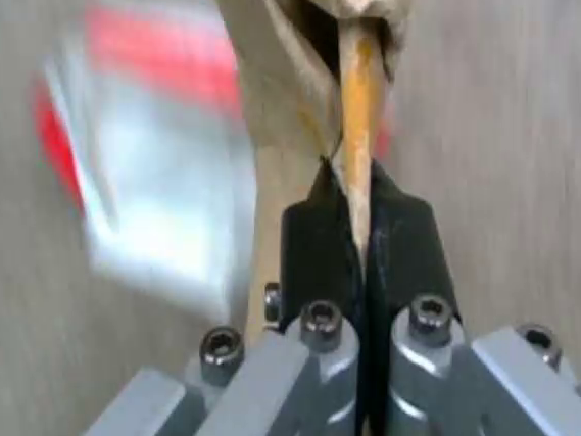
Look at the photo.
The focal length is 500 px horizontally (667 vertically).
What's the distance to point (102, 77) from the camera position?
0.21 m
Checking: how far is the tan scrap at (286, 31) from my camera right now?
0.13 m
Estimate the distance from the camera to point (119, 214).
0.22 m
What's the distance from my viewpoint to point (17, 116)?
0.25 m
What's the 3D distance point (105, 127) to the tan scrap at (286, 31)?
0.12 m
How far is point (17, 116) from point (74, 152)?
0.06 m
Need depth of point (74, 152) from the camera.
0.21 m
